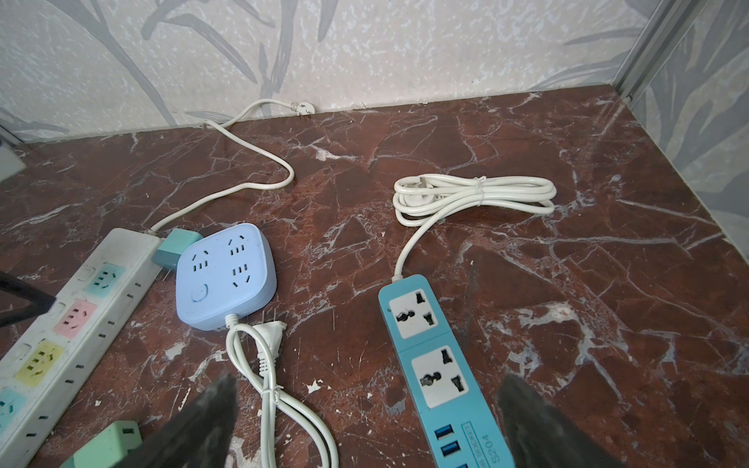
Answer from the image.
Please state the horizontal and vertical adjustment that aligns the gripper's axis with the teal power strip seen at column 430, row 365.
5 centimetres right, then 9 centimetres down
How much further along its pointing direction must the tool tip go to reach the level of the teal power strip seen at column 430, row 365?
approx. 8 centimetres
